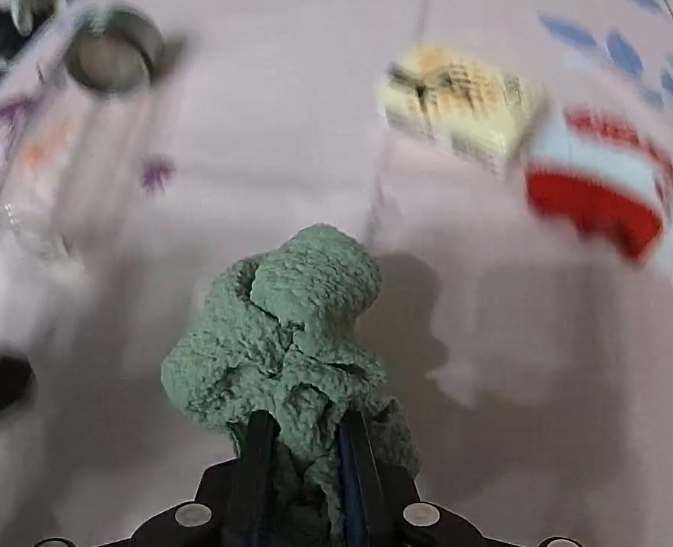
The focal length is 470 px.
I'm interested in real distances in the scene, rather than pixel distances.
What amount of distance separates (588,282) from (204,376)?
0.158 m

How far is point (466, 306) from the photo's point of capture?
185mm

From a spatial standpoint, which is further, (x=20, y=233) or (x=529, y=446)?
(x=20, y=233)

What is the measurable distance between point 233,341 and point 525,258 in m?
0.132

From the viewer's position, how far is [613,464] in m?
0.147

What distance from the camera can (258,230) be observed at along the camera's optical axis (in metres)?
0.218

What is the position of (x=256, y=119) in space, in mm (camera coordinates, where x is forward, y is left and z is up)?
(252, 44, 87)

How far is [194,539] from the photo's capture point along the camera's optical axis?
6.6 cm

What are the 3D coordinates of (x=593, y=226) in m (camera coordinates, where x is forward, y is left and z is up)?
(0.176, -0.108, 0.021)

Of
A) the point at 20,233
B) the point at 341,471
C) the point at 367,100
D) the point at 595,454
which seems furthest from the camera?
the point at 367,100

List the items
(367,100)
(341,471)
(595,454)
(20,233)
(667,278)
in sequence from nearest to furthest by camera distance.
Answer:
1. (341,471)
2. (595,454)
3. (667,278)
4. (20,233)
5. (367,100)

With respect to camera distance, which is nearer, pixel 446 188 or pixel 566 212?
pixel 566 212

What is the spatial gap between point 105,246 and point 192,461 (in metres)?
0.127

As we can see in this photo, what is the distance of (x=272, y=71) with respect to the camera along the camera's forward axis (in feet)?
0.883

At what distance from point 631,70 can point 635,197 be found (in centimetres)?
14.1

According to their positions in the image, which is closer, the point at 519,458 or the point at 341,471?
the point at 341,471

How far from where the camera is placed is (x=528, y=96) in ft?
0.655

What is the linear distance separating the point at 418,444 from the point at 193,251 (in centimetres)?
13.6

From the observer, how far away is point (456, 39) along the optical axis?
10.23 inches

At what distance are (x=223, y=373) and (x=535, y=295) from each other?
0.431 ft

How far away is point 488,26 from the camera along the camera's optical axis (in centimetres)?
26.2

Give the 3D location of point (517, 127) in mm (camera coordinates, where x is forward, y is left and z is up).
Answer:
(194, -82, 66)

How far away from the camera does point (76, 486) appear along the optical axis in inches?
6.84
